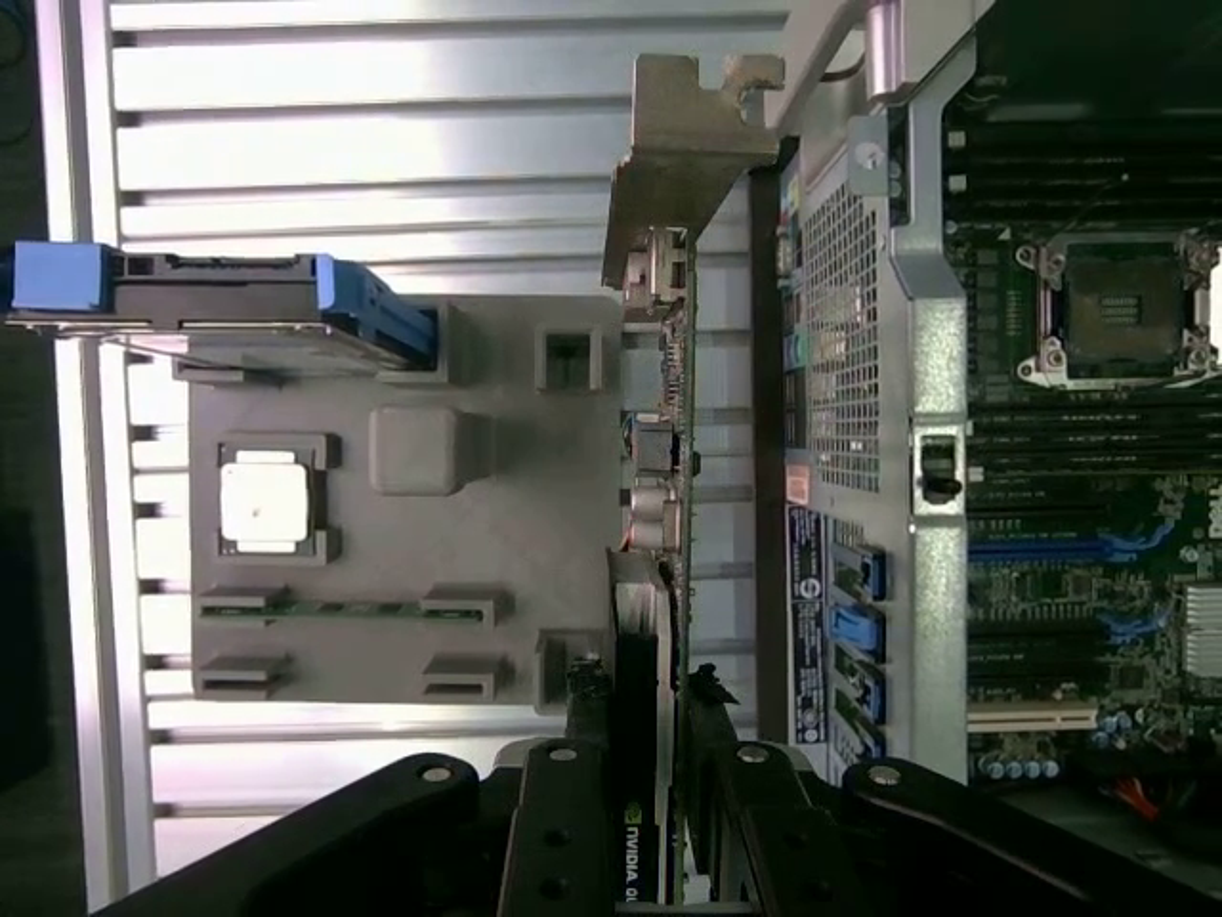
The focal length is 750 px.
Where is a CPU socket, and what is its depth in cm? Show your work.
Pixel: (1121, 323)
Endpoints: (1040, 312), (1208, 309)
Apparent span = √((1208 − 1040)² + (312 − 309)²) = 168 px
Physical span ≈ 8.1 cm
Depth = focal length × physical span ÷ apparent span = 750 × 8.1 ÷ 168 = 36.2 cm
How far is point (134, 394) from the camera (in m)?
0.39
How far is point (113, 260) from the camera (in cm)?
23.0
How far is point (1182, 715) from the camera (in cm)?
37.4
